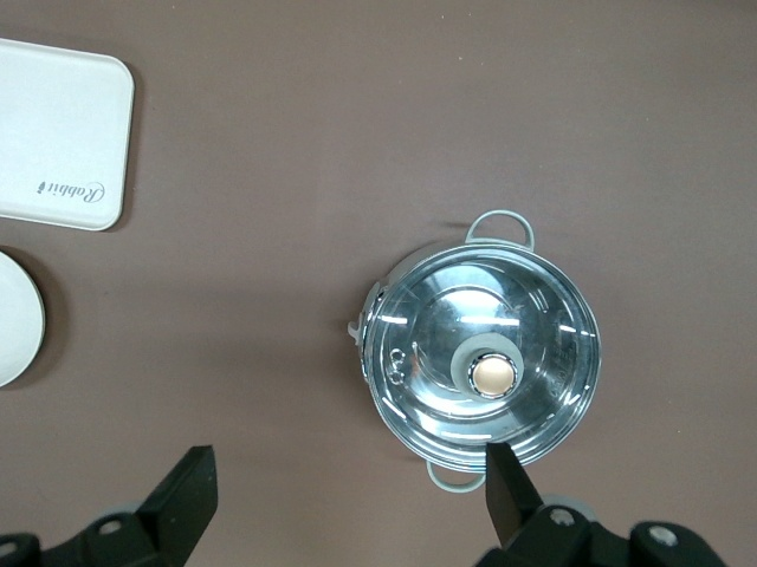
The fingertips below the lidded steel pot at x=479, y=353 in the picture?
Yes.
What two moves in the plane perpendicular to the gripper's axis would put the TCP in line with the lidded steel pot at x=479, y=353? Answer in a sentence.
To center the lidded steel pot at x=479, y=353 on the tool axis, the gripper moves 10.5 centimetres right and 3.4 centimetres down.
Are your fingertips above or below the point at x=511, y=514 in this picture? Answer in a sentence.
The fingertips appear above the point at x=511, y=514 in the picture.
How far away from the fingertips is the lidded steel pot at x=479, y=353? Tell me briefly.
Around 28.2 centimetres to the lidded steel pot at x=479, y=353.
